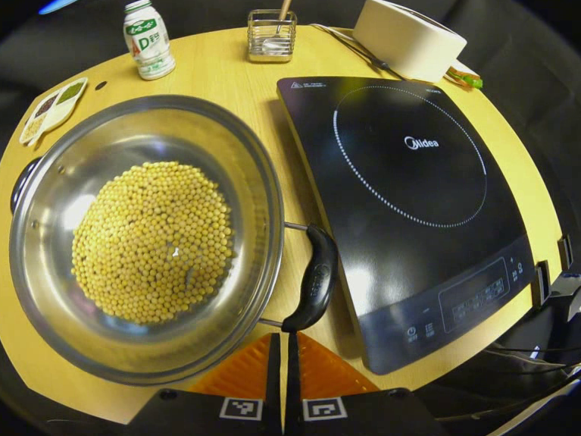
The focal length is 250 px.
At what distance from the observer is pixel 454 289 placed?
0.605 ft

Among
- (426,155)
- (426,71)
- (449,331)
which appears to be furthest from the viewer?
(426,71)

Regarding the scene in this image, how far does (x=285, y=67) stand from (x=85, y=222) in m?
0.39

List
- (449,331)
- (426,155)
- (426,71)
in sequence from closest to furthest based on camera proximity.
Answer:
1. (449,331)
2. (426,155)
3. (426,71)

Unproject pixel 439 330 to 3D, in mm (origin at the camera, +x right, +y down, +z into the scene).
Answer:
(141, 116, 172)

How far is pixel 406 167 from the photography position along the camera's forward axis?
217 mm

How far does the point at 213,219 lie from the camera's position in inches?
8.80

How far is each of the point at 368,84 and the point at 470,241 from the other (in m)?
0.24

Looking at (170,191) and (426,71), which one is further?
(426,71)

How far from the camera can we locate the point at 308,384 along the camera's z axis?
0.254ft

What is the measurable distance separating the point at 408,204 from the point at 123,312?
0.981 ft

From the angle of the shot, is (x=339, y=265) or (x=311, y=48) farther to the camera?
(x=311, y=48)

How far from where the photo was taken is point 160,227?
216 millimetres

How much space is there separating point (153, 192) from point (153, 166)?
36mm

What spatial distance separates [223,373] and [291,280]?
0.14 metres

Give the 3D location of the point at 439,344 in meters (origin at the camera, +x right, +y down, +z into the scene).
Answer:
(0.143, 0.133, 0.167)

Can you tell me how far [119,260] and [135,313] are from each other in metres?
0.06

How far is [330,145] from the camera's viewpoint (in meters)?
0.21

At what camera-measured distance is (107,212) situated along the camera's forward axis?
20.9 cm

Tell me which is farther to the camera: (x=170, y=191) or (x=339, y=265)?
(x=170, y=191)

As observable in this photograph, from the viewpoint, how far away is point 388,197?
0.669 ft

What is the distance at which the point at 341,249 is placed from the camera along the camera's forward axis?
0.18 m

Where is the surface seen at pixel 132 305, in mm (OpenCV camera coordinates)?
(-154, 97, 185)
